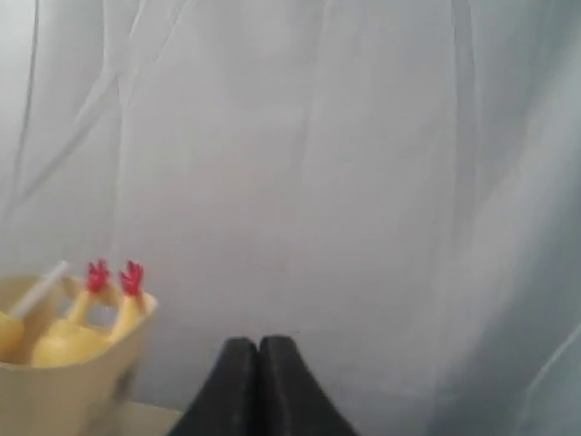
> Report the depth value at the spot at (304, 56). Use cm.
77.1 centimetres.
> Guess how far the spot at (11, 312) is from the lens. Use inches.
24.6 inches.
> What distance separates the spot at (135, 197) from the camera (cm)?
81.9 centimetres.
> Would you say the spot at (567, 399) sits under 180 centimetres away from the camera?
Yes.
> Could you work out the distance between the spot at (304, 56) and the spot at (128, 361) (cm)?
42.8 centimetres.
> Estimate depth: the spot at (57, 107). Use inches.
31.7 inches.
